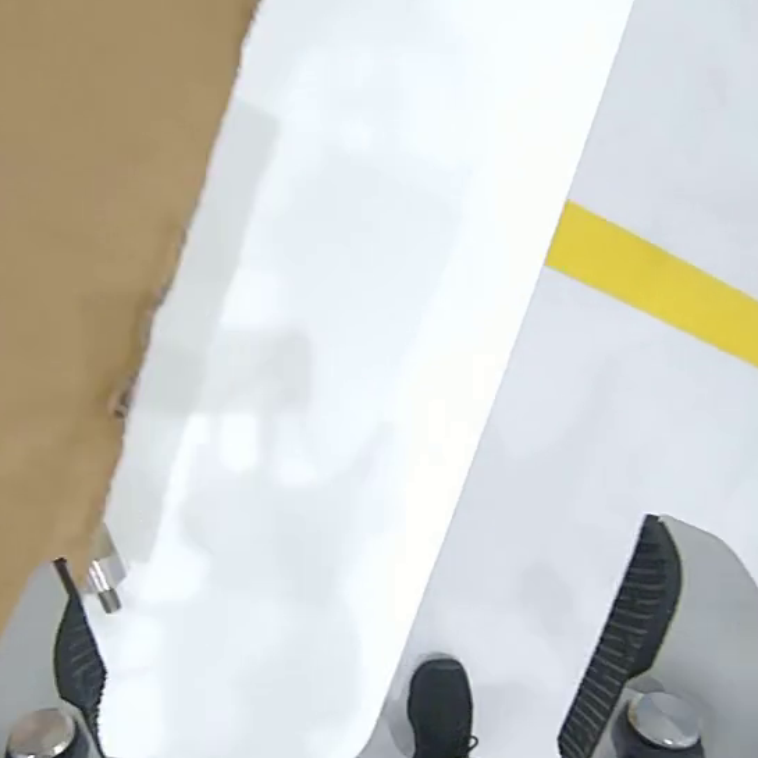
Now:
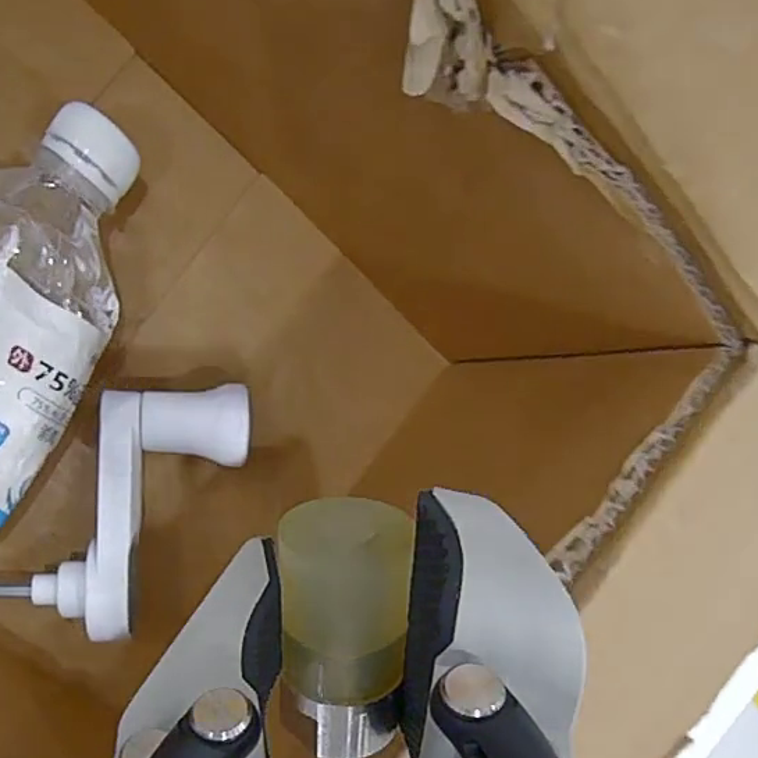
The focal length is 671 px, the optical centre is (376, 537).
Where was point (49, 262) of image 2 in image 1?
out of view
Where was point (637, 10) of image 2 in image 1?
out of view
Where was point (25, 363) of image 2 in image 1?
out of view
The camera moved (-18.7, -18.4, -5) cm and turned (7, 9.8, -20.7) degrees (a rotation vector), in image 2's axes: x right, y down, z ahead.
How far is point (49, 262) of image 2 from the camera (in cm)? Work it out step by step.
Same point in image 1: out of view, so can't triangulate
Depth by eye ≈ 22.1 cm
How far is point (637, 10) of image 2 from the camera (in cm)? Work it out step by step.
Same point in image 1: out of view, so can't triangulate
Depth by eye ≈ 12.6 cm
